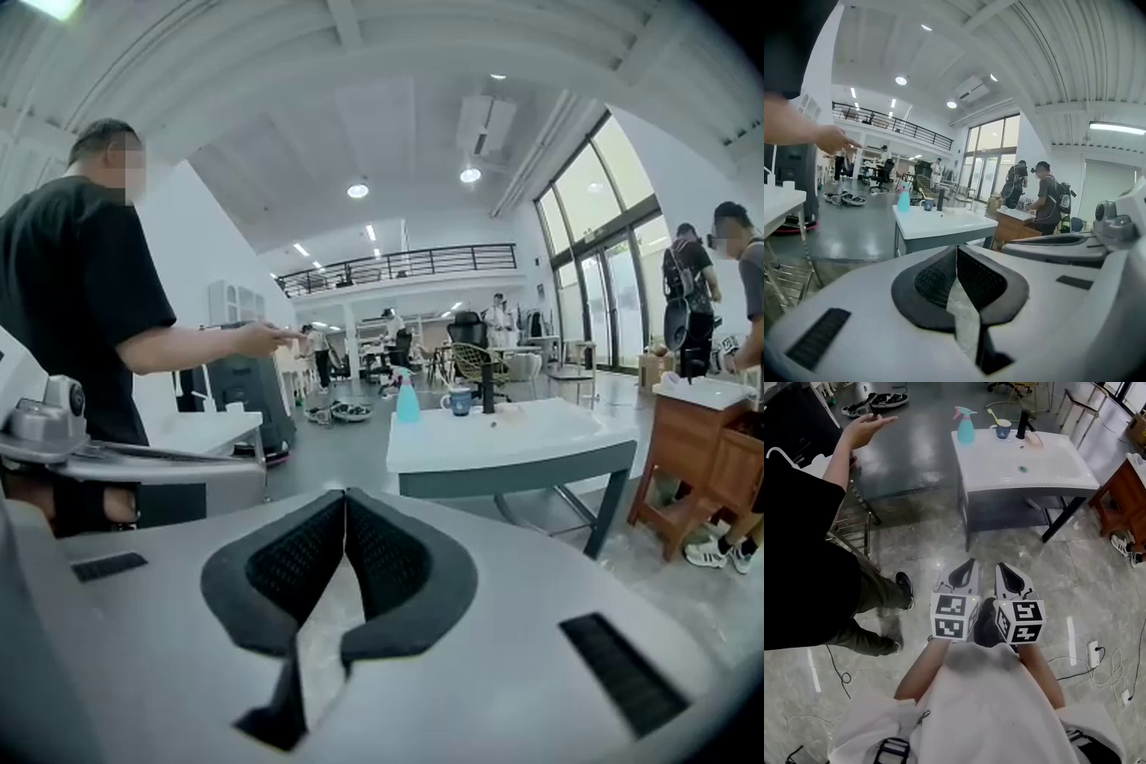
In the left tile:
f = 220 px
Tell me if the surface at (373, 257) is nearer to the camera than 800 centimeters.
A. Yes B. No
A

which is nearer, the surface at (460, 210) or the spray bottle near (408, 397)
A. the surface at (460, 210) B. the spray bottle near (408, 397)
B

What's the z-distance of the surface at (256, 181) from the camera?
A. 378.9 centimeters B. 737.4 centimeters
A

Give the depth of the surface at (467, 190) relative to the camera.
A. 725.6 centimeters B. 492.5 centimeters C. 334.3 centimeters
B

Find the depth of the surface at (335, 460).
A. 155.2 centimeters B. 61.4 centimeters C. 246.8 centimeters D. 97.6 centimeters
A

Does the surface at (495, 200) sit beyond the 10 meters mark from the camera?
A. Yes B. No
B

